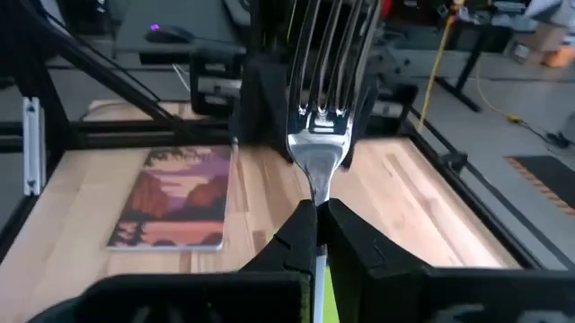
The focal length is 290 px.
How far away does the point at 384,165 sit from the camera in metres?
0.62

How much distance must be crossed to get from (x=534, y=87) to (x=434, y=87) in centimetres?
155.8

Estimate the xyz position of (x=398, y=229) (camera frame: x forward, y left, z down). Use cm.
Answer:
(49.0, -17.7, 11.5)

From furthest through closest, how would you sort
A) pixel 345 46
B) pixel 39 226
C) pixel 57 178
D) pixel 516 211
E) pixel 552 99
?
pixel 552 99 > pixel 516 211 > pixel 57 178 > pixel 39 226 > pixel 345 46

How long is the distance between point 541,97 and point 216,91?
4.56 metres

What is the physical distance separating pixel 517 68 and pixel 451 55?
3.189ft

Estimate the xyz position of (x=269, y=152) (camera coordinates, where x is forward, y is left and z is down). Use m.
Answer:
(0.604, 0.050, -0.019)

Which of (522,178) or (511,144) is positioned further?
(511,144)

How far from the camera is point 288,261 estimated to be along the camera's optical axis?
6.2 cm

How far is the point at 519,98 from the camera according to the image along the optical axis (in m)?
3.42

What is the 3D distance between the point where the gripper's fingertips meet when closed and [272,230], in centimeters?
36.0

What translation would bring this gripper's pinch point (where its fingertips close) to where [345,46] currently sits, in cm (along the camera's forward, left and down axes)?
(0.6, -1.0, -6.4)

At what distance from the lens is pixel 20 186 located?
1.488 feet

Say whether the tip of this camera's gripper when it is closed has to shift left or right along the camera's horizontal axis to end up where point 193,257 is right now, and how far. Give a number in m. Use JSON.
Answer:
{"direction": "left", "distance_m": 0.149}

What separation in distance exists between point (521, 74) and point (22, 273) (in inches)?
211.64

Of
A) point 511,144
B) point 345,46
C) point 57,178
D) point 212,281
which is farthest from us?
point 511,144

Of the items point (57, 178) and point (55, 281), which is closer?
point (55, 281)

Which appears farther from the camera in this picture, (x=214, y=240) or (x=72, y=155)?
(x=72, y=155)

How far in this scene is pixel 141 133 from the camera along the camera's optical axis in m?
0.58

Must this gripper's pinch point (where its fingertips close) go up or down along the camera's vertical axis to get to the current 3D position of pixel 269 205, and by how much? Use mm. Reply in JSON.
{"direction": "down", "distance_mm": 57}

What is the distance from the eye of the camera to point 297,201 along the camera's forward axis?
51.0cm

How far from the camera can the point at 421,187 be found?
1.907ft

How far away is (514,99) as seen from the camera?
3375 millimetres

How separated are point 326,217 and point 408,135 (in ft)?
2.23

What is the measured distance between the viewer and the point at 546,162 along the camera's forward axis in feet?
7.95

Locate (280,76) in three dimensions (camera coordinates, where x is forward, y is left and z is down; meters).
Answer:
(0.206, 0.009, -0.060)

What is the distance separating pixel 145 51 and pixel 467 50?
4.91 meters
